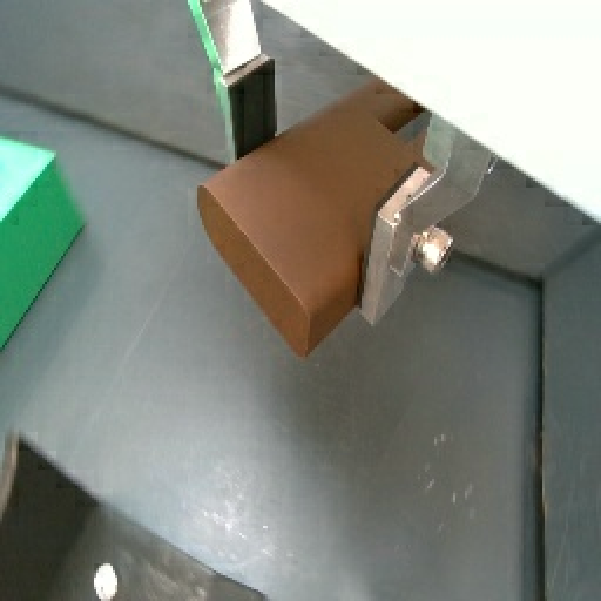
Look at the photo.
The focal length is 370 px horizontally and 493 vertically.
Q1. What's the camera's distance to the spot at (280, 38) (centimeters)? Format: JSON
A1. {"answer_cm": 28.4}

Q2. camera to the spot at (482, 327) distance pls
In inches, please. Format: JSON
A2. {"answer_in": 9.8}

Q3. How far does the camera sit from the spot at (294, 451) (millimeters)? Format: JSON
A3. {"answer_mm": 211}

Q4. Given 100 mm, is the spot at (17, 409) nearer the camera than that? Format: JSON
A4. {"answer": false}

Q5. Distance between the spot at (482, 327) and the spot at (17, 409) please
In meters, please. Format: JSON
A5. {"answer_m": 0.301}

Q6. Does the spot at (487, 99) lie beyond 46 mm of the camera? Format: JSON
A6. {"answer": true}

